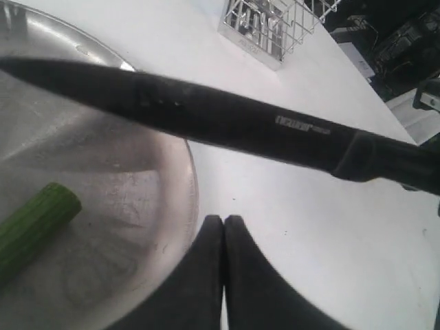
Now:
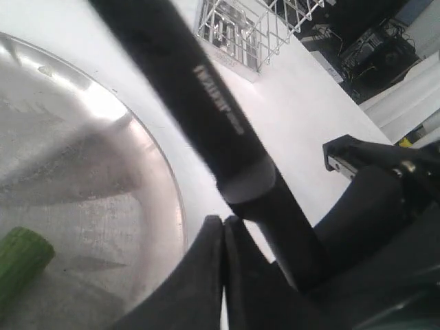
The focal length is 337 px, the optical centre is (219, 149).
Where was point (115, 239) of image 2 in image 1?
[134, 203]
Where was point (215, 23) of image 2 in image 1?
[243, 12]
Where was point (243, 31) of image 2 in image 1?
[270, 20]
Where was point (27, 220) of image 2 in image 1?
[61, 179]
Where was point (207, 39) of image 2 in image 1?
[233, 26]
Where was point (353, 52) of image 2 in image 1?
[389, 46]
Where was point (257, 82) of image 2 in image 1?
[280, 71]
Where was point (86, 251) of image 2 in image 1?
[108, 210]
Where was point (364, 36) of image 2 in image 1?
[402, 29]
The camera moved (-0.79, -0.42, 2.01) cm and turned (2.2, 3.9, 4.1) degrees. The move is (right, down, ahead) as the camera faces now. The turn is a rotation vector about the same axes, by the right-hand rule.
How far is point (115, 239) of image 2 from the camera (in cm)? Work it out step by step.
In image 1: (134, 203)
Lens distortion: small
With the camera's turn undone = (134, 203) rotated by (-2.2, -3.9, -4.1) degrees = (113, 225)
Shift in y = 225 - 239 = -14 px
Pixels from centre = 225 - 149 = 76 px
Depth = (focal length * move down - pixels from centre * move ahead) / shift = (337 * (-0.42) - 76 * 2.01) / (-14) = (-141.54 - 152.76) / (-14) = -294.3 / (-14) = 21.0 cm
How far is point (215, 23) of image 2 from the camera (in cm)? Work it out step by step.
In image 1: (243, 12)
Lens distortion: small
With the camera's turn undone = (243, 12) rotated by (-2.2, -3.9, -4.1) degrees = (211, 27)
Shift in x = 211 - 215 = -4 px, too small to triangulate
Estimated depth ≈ 45.6 cm
